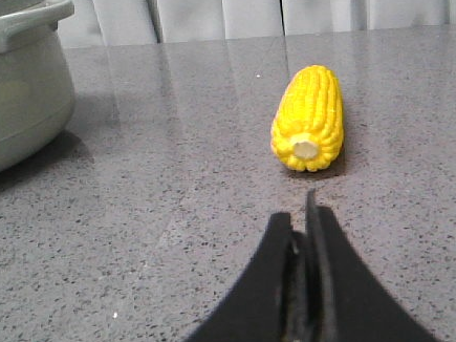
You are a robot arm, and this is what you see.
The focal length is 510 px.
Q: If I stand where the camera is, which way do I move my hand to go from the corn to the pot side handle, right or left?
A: Left.
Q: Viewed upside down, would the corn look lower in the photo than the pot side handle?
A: No.
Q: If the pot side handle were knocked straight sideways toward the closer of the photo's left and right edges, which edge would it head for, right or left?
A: Left.
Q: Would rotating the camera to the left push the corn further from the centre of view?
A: Yes.
